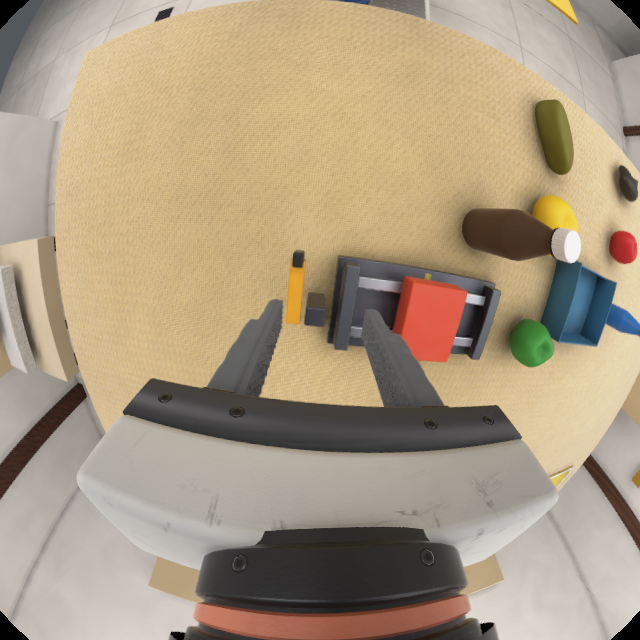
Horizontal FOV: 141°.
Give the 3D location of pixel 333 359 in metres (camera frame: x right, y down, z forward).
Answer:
(0.018, 0.054, 0.352)

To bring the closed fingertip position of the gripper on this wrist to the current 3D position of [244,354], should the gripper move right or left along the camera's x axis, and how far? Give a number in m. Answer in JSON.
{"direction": "left", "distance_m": 0.038}

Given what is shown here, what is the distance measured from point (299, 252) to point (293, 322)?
0.222 ft

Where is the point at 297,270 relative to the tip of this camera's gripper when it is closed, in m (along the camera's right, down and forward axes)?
(-0.023, -0.043, 0.023)

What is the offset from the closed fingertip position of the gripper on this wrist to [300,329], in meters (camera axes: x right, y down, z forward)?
(-0.028, 0.014, 0.127)

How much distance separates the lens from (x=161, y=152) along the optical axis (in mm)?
243

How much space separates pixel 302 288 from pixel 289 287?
1.2 centimetres

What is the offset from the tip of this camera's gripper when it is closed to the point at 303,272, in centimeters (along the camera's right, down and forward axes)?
(-1.7, -4.2, 2.4)

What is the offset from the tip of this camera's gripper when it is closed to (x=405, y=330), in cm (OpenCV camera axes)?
(9.0, 1.3, 6.2)

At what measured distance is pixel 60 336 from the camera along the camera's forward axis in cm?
62.4

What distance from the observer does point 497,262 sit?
0.984 feet

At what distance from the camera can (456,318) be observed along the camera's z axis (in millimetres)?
266

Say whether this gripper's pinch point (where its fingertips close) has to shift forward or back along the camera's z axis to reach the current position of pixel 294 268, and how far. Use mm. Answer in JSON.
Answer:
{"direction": "forward", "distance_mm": 22}

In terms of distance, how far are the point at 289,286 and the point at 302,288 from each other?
0.012m

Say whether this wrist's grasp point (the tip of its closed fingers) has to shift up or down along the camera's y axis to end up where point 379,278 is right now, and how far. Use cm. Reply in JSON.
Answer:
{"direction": "up", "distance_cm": 4.5}

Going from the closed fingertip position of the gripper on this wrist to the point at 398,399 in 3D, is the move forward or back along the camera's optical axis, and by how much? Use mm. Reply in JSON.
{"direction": "back", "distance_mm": 98}

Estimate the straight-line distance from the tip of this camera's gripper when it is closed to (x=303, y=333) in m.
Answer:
0.132

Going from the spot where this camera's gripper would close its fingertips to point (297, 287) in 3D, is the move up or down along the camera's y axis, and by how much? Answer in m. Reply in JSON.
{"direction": "up", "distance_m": 0.029}

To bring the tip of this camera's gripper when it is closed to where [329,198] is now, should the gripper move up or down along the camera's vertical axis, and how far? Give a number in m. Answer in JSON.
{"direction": "up", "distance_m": 0.137}

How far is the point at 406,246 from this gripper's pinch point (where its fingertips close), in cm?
16.0
